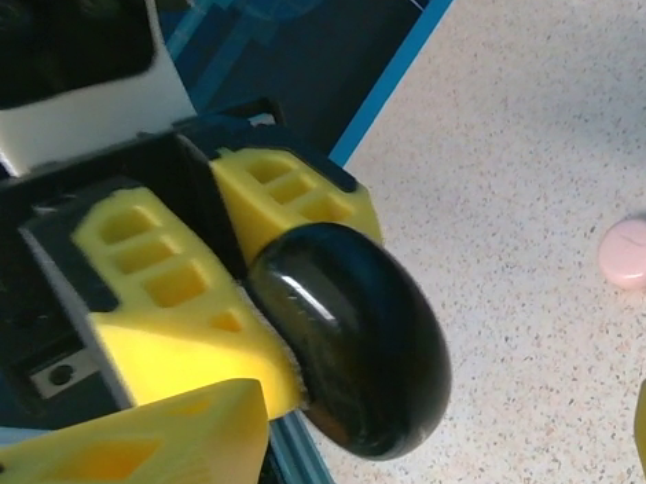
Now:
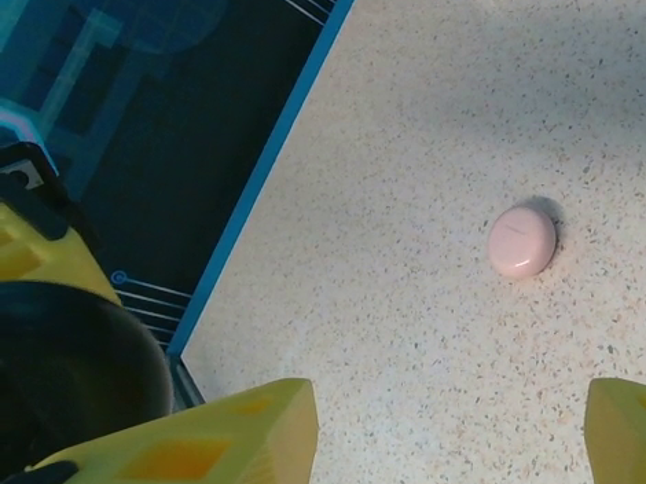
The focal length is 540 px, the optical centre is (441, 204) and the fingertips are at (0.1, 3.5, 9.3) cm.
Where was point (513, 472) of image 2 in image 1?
[605, 477]
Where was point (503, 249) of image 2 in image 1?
[615, 258]
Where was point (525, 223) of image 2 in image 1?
[643, 236]
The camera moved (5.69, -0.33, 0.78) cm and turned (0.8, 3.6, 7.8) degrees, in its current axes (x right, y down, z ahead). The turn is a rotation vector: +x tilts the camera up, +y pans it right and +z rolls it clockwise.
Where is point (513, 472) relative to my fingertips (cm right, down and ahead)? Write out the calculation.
In image 1: (605, 477)
Lens distortion: small
Without the rotation = (605, 477) rotated by (-0.8, -3.6, -7.8) degrees = (605, 459)
Shift in x = 605 - 513 = 92 px
Pixels from centre = 605 - 441 = 164 px
Depth = (focal length * move right - pixels from centre * move ahead) / shift = (540 * 5.69 - 164 * 0.78) / 92 = (3072.6 - 127.92) / 92 = 2944.68 / 92 = 32.0 cm
Right of the camera = (x - centre x) * depth / focal length = (513 - 441) * 32.0 / 540 = 4.3 cm
Down from the camera = (y - centre y) * depth / focal length = (472 - 204) * 32.0 / 540 = 15.9 cm
From the fingertips = (right, down, depth) - fingertips = (4.3, 15.9, 32.0) - (0.1, 3.5, 9.3) = (4.2, 12.4, 22.7) cm
Is that point where the fingertips would close? no
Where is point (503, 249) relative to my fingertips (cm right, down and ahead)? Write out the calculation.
In image 1: (615, 258)
Lens distortion: small
Without the rotation = (615, 258) rotated by (-0.8, -3.6, -7.8) degrees = (585, 243)
Shift in x = 585 - 503 = 82 px
Pixels from centre = 585 - 441 = 144 px
Depth = (focal length * move right - pixels from centre * move ahead) / shift = (540 * 5.69 - 144 * 0.78) / 82 = (3072.6 - 112.32) / 82 = 2960.28 / 82 = 36.1 cm
Right of the camera = (x - centre x) * depth / focal length = (503 - 441) * 36.1 / 540 = 4.1 cm
Down from the camera = (y - centre y) * depth / focal length = (249 - 204) * 36.1 / 540 = 3.0 cm
From the fingertips = (right, down, depth) - fingertips = (4.1, 3.0, 36.1) - (0.1, 3.5, 9.3) = (4.0, -0.5, 26.8) cm
Is that point where the fingertips would close? no
